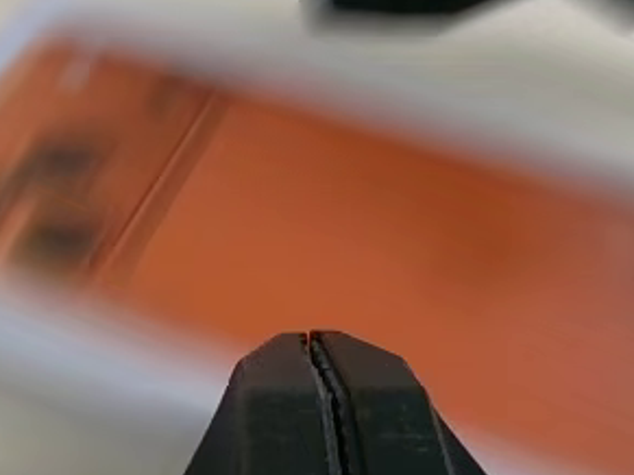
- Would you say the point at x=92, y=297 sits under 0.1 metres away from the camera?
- nope
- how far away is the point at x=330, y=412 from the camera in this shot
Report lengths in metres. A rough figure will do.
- approximately 0.07 metres
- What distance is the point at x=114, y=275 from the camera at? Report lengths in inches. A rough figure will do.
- approximately 7 inches
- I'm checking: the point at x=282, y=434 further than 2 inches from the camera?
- yep
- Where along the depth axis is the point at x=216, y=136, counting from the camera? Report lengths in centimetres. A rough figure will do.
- approximately 21 centimetres
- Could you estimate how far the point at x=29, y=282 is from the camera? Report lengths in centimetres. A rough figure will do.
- approximately 16 centimetres
